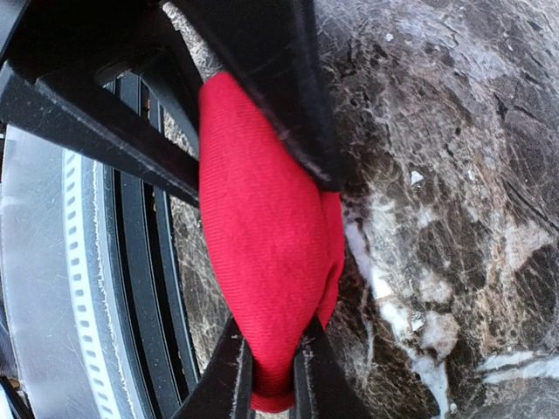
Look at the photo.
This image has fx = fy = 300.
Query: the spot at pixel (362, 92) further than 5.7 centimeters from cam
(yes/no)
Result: Yes
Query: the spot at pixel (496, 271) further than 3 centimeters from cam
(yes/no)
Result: Yes
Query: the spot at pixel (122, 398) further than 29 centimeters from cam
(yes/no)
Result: No
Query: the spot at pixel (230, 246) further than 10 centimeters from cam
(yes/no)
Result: No
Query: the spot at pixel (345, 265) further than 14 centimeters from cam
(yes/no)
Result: No
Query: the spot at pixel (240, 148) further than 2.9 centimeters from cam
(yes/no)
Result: Yes
